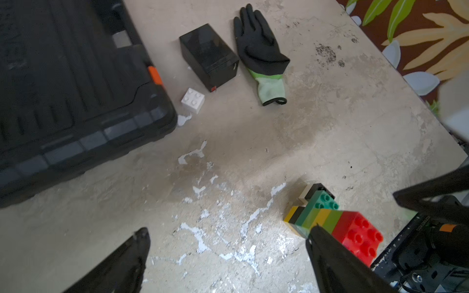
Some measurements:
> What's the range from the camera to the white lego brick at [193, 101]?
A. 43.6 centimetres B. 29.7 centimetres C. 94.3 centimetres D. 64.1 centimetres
B. 29.7 centimetres
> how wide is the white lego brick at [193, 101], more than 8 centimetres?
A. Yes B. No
B. No
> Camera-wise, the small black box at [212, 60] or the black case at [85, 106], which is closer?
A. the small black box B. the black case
B. the black case
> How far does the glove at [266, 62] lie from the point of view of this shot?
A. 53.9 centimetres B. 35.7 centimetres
B. 35.7 centimetres
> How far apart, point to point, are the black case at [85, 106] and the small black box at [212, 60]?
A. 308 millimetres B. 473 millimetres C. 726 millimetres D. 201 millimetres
D. 201 millimetres
